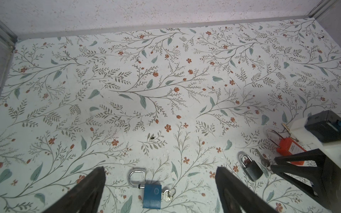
**Question:** is the bright key @ [168, 195] left of the jaws
[A] Yes
[B] No
**Answer:** B

**Question:** I'm trying to aim at the blue padlock @ [152, 195] — tell me the sideways and up/down shift.
[A] left 0.013 meters / down 0.162 meters
[B] left 0.013 meters / up 0.162 meters
**Answer:** A

**Question:** How far in the gripper's pointing direction does the bright key @ [168, 195] lie beyond the fingertips?
[A] 0.036 meters
[B] 0.114 meters
[C] 0.077 meters
[D] 0.052 meters
**Answer:** C

